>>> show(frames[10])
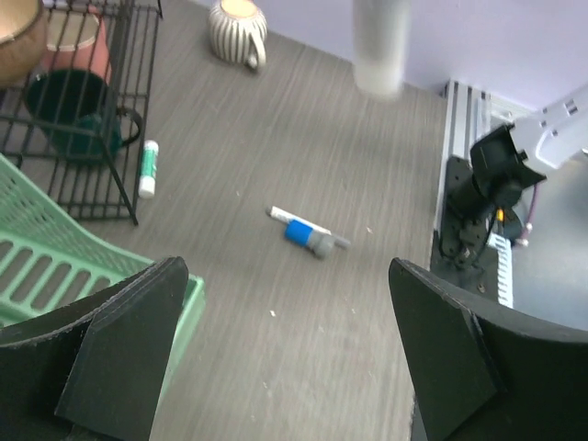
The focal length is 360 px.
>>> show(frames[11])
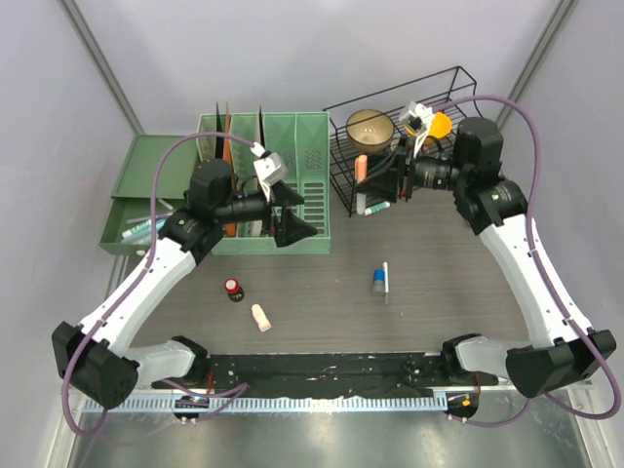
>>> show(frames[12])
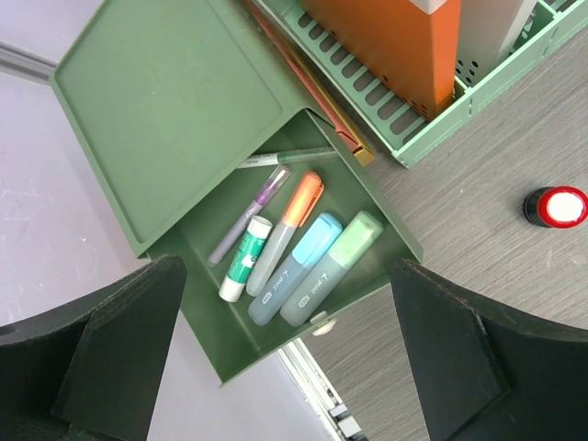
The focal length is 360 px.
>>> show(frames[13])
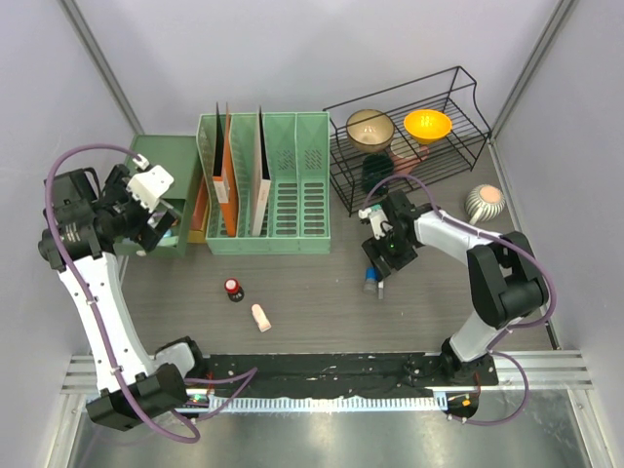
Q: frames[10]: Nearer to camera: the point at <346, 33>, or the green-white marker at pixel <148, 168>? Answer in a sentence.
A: The green-white marker at pixel <148, 168> sits closer.
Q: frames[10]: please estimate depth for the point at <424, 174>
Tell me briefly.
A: Maybe 59.4 cm.
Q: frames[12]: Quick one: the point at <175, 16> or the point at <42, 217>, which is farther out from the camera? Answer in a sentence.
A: The point at <42, 217> is further away.
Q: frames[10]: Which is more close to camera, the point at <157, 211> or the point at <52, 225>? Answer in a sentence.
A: I'd say the point at <52, 225>.
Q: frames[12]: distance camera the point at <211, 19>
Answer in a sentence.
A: The depth is 25.9 cm.
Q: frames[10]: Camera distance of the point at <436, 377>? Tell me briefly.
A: Looks like 10.2 cm.
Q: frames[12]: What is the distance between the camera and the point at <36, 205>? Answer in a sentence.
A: That's 39.8 cm.
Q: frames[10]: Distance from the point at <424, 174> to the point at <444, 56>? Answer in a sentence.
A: My estimate is 27.3 cm.
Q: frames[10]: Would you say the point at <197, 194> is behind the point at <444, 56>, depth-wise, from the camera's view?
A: No
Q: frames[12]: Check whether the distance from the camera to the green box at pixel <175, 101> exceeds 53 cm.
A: No
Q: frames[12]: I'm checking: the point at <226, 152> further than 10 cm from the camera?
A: Yes
